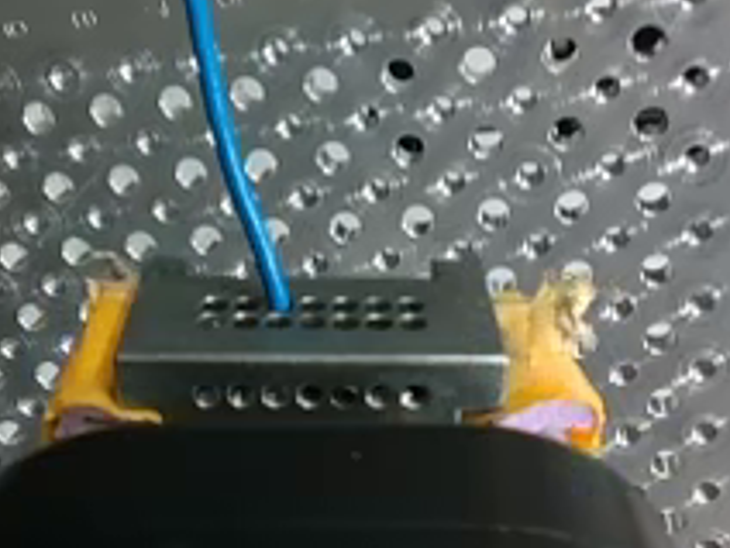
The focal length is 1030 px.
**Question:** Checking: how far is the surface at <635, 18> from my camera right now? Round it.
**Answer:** About 27 centimeters.

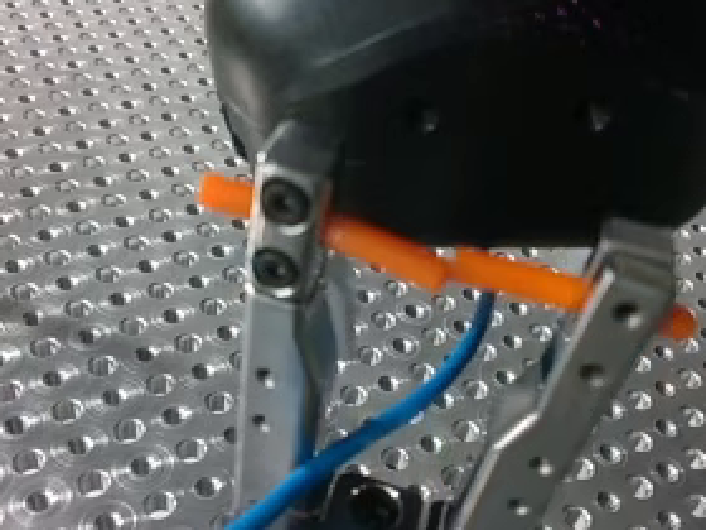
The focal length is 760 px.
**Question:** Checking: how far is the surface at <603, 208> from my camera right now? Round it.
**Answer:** About 9 centimeters.

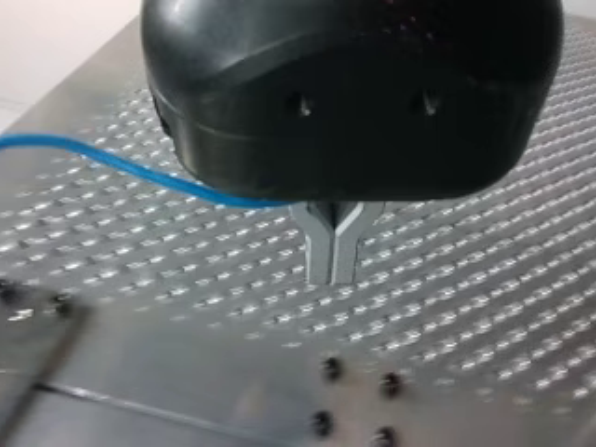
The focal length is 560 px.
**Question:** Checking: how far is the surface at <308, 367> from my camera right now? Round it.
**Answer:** About 28 centimeters.

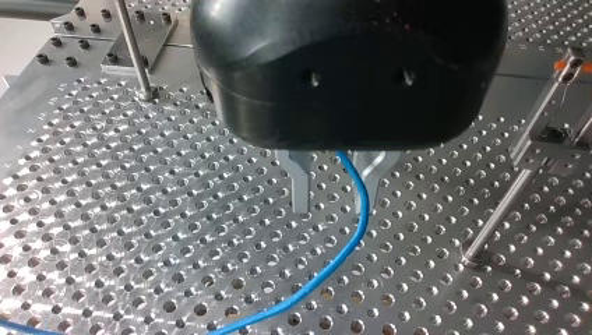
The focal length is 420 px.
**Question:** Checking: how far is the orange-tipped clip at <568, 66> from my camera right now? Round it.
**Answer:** About 18 centimeters.

